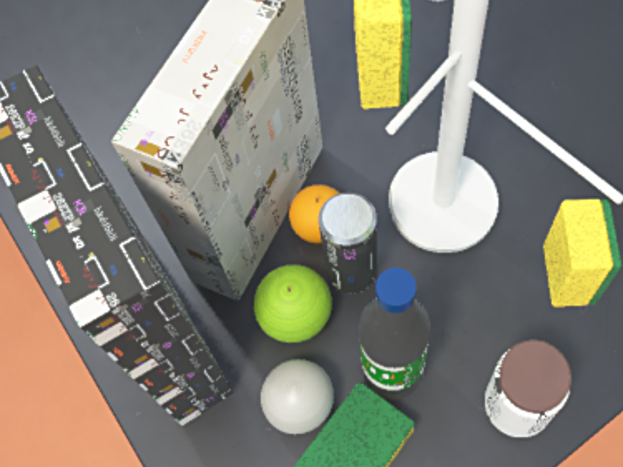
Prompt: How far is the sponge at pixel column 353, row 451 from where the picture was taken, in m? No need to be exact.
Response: 0.76 m.

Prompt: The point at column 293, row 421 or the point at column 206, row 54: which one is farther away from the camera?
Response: The point at column 293, row 421.

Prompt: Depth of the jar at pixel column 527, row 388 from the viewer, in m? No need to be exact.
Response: 0.69 m.

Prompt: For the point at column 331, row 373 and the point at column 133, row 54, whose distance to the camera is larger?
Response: The point at column 133, row 54.

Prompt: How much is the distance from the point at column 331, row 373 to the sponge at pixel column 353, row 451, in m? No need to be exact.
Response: 0.09 m.

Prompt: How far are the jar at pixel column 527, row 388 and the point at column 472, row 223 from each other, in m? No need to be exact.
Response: 0.22 m.

